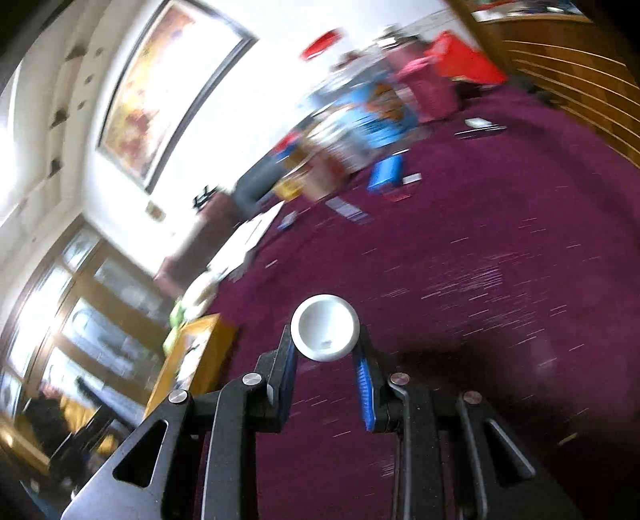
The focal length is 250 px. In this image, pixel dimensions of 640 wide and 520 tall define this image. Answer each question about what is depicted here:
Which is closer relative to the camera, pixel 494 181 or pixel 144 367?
pixel 494 181

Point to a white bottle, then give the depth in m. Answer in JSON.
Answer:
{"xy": [325, 327], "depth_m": 0.101}

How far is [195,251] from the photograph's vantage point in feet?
5.053

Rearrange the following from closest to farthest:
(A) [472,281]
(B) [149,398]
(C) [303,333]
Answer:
1. (C) [303,333]
2. (A) [472,281]
3. (B) [149,398]

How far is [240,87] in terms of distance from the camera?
1.320 metres

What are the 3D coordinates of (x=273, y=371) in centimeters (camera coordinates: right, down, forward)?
(-1.8, 3.8, 8.6)

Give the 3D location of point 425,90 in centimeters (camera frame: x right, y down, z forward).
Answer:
(16.0, -27.9, 27.9)

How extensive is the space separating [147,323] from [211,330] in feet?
10.558

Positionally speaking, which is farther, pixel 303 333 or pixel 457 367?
pixel 457 367

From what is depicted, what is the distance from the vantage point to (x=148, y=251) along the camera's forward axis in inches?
109.37

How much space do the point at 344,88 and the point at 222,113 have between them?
1.698m

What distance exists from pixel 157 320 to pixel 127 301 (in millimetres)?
509

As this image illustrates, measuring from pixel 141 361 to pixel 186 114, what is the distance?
112.79 inches

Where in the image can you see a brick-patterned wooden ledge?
[580, 80]

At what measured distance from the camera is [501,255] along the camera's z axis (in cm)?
14.5

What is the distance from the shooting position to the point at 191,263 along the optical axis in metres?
1.491

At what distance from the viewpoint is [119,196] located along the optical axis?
212.3cm

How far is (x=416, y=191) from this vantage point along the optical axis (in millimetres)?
263

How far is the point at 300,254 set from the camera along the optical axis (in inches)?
14.92
